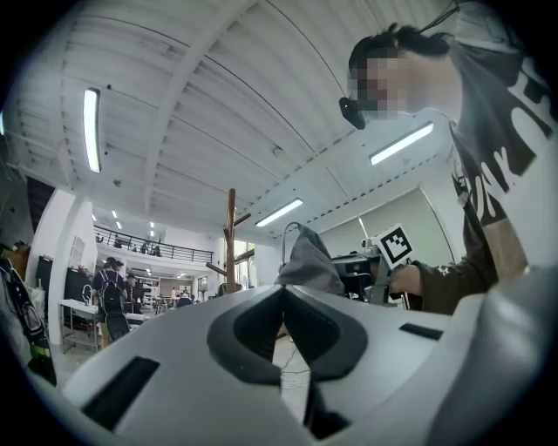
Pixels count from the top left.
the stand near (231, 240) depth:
0.51 metres
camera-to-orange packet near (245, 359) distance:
not visible
